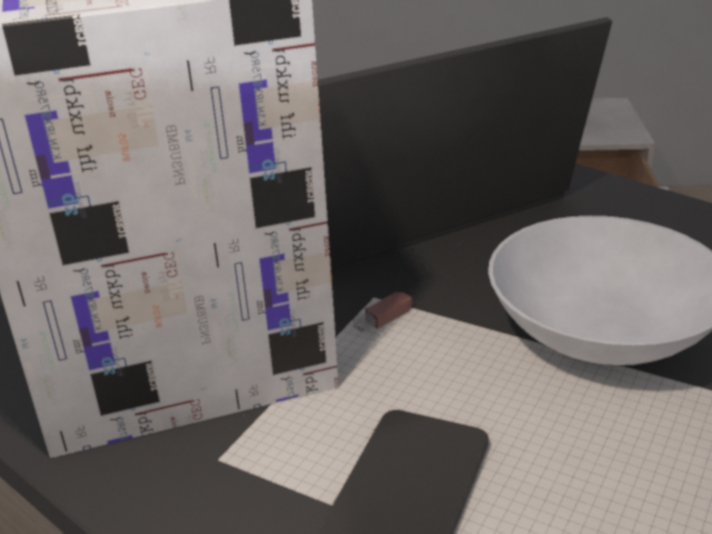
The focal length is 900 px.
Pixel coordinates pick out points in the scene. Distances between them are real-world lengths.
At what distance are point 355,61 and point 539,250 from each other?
84.03 inches

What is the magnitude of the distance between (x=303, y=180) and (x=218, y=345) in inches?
5.15

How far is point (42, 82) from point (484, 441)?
0.353 metres

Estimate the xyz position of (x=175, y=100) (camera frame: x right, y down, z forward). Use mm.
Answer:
(-104, -96, 520)

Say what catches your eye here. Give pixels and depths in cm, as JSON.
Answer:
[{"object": "laptop", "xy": [454, 137], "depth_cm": 77.7}, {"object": "plug", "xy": [383, 312], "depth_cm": 72.5}, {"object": "box", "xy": [146, 203], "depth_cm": 54.6}, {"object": "bowl", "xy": [611, 288], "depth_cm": 75.1}]

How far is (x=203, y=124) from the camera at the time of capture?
532 millimetres

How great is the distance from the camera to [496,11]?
269.2 cm

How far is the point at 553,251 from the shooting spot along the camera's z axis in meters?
0.760

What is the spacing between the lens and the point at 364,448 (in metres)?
0.599

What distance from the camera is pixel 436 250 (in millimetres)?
829

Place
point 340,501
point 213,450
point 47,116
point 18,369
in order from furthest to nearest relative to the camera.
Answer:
point 18,369 > point 213,450 > point 340,501 > point 47,116

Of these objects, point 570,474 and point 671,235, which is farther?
point 671,235

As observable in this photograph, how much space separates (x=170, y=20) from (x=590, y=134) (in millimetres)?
1554

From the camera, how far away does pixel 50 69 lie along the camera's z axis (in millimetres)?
490

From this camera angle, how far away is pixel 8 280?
543mm

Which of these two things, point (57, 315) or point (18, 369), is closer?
point (57, 315)

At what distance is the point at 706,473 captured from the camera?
575mm

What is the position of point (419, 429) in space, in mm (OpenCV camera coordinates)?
(44, 111, 611)
